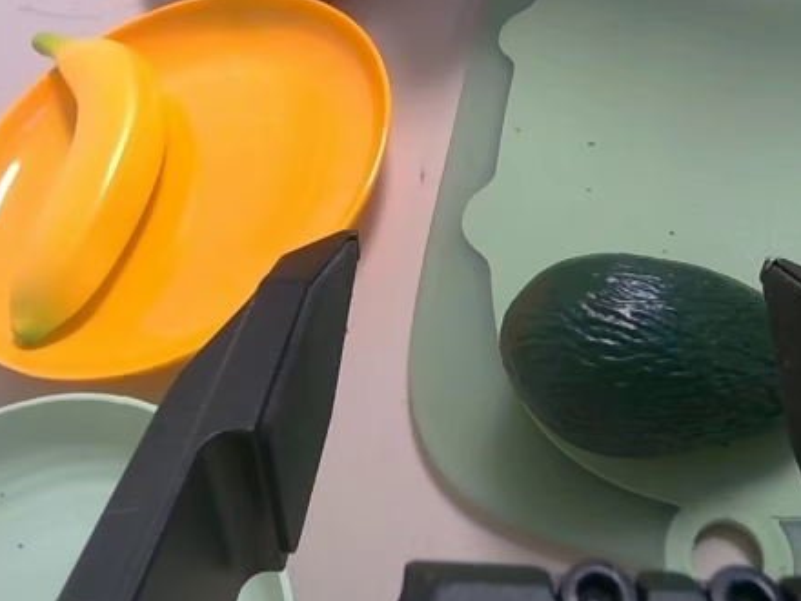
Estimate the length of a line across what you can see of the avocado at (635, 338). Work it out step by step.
Actual size ≈ 5.1 cm
Edge pixels: (625, 254), (650, 455)
Size in pixels = √((650 - 625)² + (455 - 254)²) = 203 px
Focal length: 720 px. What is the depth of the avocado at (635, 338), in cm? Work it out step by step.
Distance = focal length · actual size / size in pixels = 720 · 5.1 / 203 = 18.1 cm
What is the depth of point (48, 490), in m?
0.241
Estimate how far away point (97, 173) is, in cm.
29.8
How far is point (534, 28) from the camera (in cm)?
32.8
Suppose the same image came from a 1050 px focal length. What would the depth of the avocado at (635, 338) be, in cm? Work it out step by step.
Distance = focal length · actual size / size in pixels = 1050 · 5.1 / 203 = 26.4 cm
